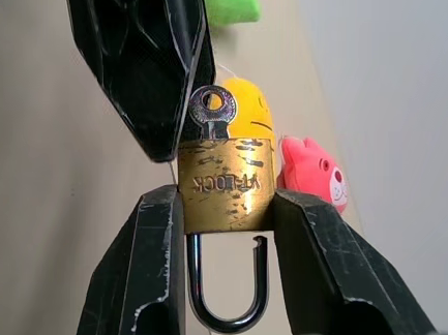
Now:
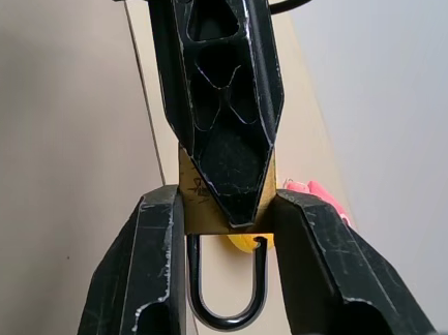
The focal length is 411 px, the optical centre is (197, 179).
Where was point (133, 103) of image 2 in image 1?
hidden
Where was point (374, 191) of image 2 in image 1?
[370, 151]
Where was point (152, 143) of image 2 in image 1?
hidden
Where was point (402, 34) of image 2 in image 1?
out of view
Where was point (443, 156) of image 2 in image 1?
[442, 113]
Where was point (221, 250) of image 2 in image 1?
hidden
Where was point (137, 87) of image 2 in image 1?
hidden
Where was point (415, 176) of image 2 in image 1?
[413, 134]
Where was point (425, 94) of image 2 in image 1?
[426, 48]
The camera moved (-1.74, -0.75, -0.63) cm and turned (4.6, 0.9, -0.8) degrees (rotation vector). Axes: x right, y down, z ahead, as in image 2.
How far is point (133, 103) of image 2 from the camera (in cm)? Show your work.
Match in image 1: hidden, so can't triangulate
Estimated depth ≈ 27.6 cm
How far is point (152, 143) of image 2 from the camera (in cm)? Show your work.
Match in image 1: hidden, so can't triangulate
Estimated depth ≈ 27.8 cm
